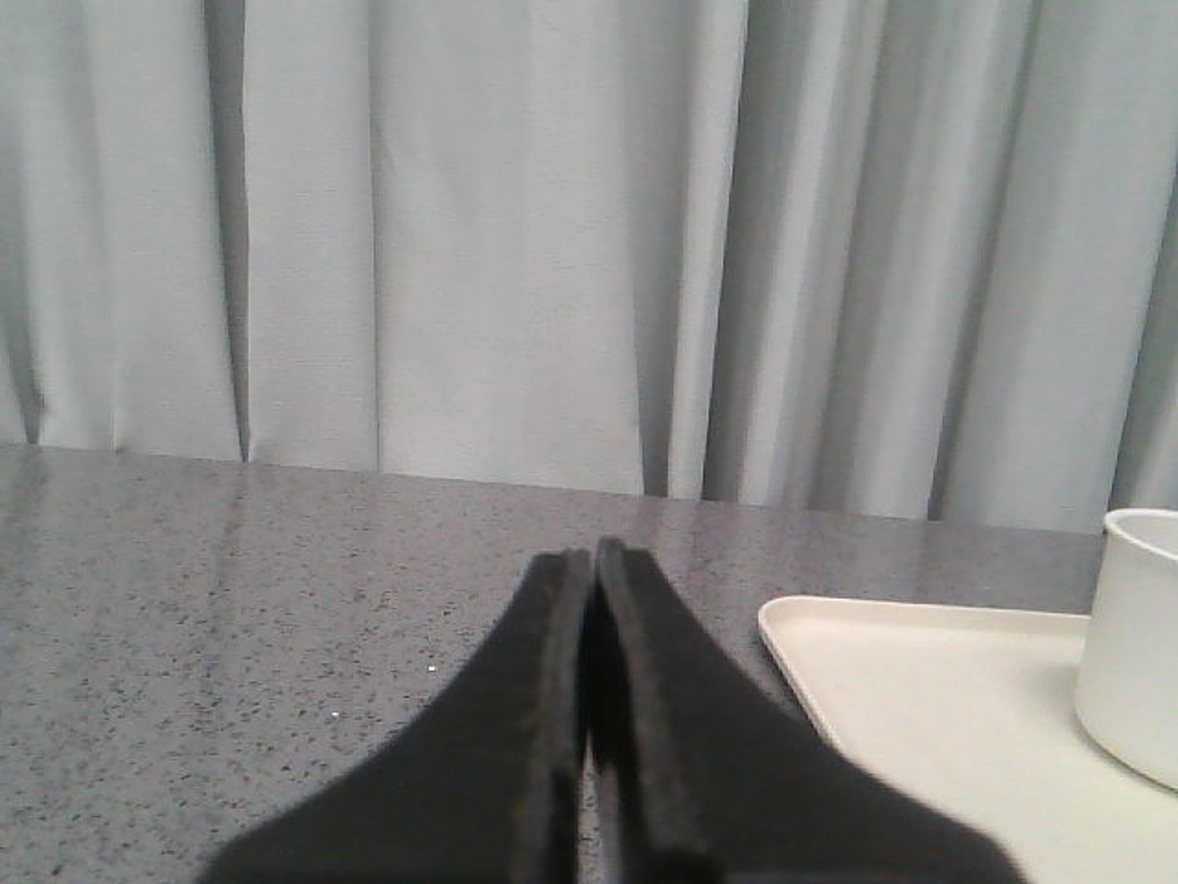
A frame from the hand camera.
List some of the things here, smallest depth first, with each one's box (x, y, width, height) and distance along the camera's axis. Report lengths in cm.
1. white cup: [1075, 508, 103, 280], 33.9 cm
2. gray curtain: [0, 0, 1178, 530], 64.1 cm

